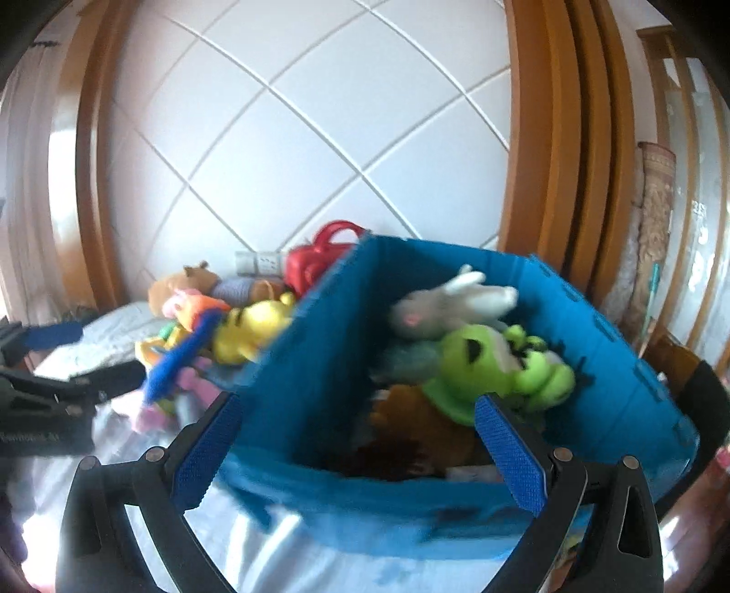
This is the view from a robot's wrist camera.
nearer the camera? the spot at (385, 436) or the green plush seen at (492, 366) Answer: green plush seen at (492, 366)
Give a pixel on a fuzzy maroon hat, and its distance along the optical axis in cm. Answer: Fuzzy maroon hat not found.
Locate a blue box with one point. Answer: (320, 366)
